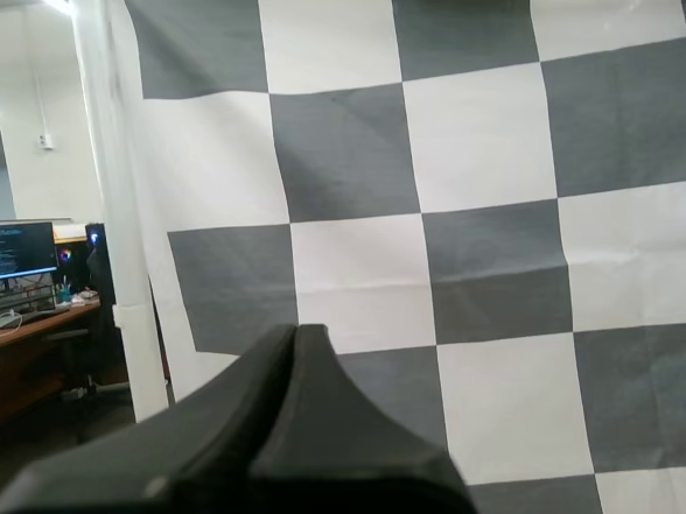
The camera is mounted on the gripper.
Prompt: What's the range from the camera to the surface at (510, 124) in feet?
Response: Estimated at 1.6 feet.

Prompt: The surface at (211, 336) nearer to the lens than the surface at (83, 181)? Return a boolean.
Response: True

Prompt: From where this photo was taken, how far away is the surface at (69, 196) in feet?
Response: I'd say 11.7 feet.

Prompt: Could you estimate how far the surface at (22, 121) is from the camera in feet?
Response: Roughly 11.7 feet from the viewpoint.

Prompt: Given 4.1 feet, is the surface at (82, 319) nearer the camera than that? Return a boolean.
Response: False

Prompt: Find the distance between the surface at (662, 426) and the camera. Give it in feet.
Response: Somewhere near 1.6 feet.

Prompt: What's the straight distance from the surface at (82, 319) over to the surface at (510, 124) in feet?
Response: It's about 9.8 feet.

